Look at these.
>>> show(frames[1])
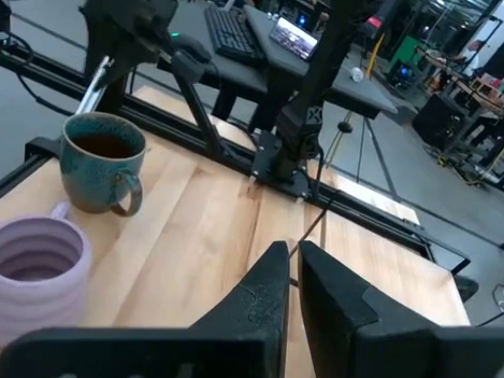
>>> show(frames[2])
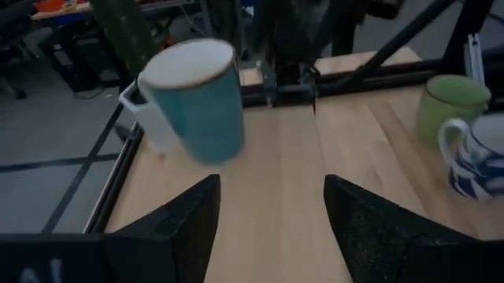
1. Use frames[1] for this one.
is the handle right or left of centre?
left
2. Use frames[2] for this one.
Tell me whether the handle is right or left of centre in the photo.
right
